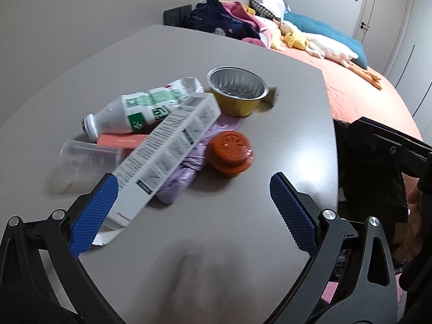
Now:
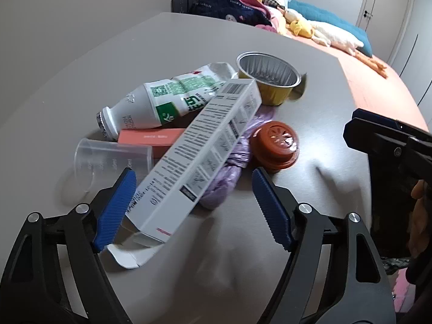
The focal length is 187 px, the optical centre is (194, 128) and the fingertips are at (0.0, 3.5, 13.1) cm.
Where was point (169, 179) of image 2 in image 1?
[129, 174]
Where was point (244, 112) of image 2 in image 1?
[200, 122]
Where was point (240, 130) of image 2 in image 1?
[195, 138]
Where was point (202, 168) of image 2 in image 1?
[156, 167]
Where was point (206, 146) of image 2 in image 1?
[161, 149]
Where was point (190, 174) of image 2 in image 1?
[145, 171]
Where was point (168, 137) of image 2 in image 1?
[136, 141]
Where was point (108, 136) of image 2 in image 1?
[90, 139]
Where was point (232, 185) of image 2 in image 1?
[184, 184]
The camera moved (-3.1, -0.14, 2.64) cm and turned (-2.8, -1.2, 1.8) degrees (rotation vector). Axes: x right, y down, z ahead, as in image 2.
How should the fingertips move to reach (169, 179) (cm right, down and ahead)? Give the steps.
Match in image 1: (129, 174)
Lens distortion: too large to triangulate
Depth ≈ 11.1 cm
Right of the camera ≈ -1.6 cm
Down from the camera ≈ 3.2 cm
Offset = (right, down, depth) − fingertips = (-1.6, 3.2, 11.1) − (0.0, 3.5, 13.1) = (-1.6, -0.3, -2.0) cm
Between the fingers? yes
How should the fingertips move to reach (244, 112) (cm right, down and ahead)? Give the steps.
Match in image 1: (200, 122)
Lens distortion: small
Corrected for the turn = (200, 122) rotated by (2.8, 1.2, -1.8) degrees = (204, 113)
Parallax in x = 204 − 244 = -40 px
Pixels from centre = 204 − 194 = 10 px
Depth = (focal length × move right − pixels from centre × move ahead) / parallax = (187 × (-3.1) − 10 × 2.64) / (-40) = (-579.7 − 26.4) / (-40) = -606.1 / (-40) = 15.2 cm
Right of the camera = (x − centre x) × depth / focal length = (244 − 194) × 15.2 / 187 = 4.1 cm
Down from the camera = (y − centre y) × depth / focal length = (112 − 128) × 15.2 / 187 = -1.3 cm
Offset = (right, down, depth) − fingertips = (4.1, -1.3, 15.2) − (0.0, 3.5, 13.1) = (4.1, -4.8, 2.1) cm
Between the fingers? no
